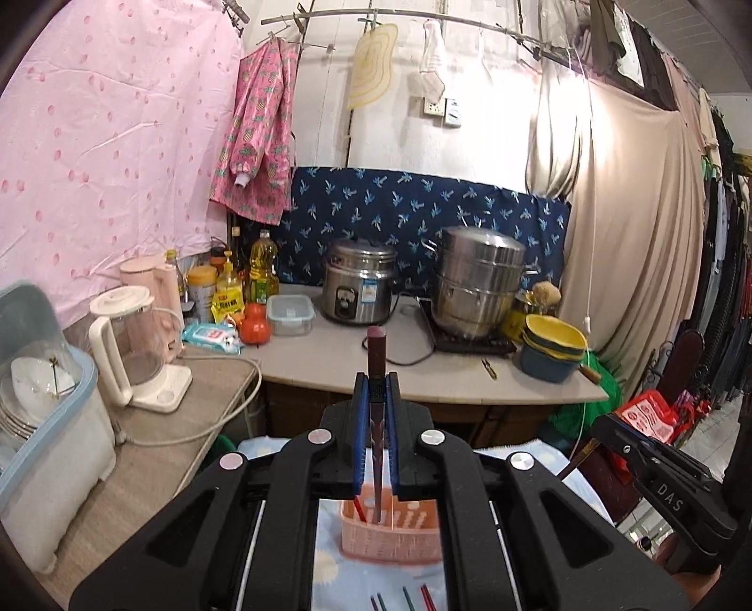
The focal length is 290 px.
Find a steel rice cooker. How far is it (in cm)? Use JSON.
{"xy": [361, 274], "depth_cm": 89.4}
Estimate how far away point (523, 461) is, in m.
0.061
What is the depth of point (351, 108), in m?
0.891
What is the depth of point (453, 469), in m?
0.063
